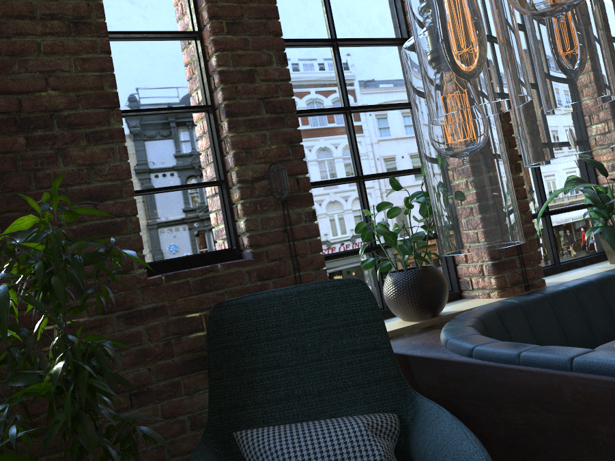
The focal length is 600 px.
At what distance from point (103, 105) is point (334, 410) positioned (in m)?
1.31

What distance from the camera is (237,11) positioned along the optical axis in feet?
7.78

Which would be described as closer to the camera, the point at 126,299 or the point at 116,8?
the point at 126,299

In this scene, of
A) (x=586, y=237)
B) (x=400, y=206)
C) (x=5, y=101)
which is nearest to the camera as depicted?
(x=5, y=101)

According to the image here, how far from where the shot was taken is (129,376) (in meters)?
2.02

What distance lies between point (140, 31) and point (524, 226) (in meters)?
2.02

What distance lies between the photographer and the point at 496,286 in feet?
9.55

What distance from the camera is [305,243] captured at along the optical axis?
2411 mm

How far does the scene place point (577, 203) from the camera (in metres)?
3.69

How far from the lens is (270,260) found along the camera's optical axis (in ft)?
7.64

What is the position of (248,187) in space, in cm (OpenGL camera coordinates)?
(-23, 17, -231)

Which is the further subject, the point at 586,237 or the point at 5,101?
the point at 586,237

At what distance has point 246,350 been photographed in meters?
2.03

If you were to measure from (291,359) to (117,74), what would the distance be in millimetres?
1252

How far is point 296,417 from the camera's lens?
198cm

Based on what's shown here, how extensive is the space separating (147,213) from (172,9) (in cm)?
85

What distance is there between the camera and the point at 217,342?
6.72 ft

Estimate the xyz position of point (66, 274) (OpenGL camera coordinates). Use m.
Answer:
(-0.65, -0.12, -1.58)

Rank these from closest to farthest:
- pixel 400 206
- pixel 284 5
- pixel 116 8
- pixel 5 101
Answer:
pixel 5 101, pixel 116 8, pixel 284 5, pixel 400 206

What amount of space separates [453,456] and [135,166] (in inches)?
57.9

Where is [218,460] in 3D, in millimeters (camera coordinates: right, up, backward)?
(-277, -715, -1881)

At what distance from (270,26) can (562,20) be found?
2222mm

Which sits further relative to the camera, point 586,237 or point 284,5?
point 586,237
